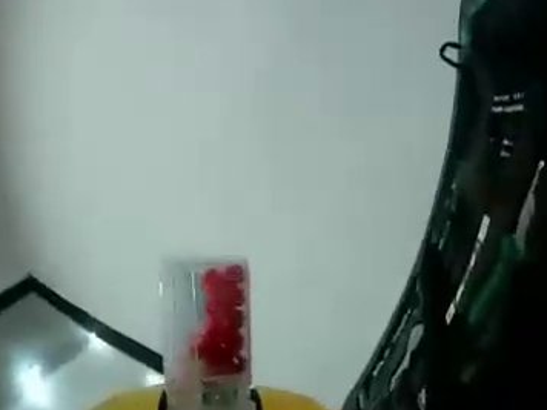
I need to know: is point (x=441, y=172) over 30 inches from the camera? Return a boolean. Answer: false
Not the pixel distance, the real one: how far is point (x=249, y=218) from point (x=195, y=154) in inches? Answer: about 8.0 inches
Compute the depth difference, point (x=249, y=218) minus point (x=323, y=112). Use inches. Answer: about 5.2 inches
Using depth, how far is point (x=441, y=172) from point (x=65, y=49) in inches? Answer: about 43.6 inches
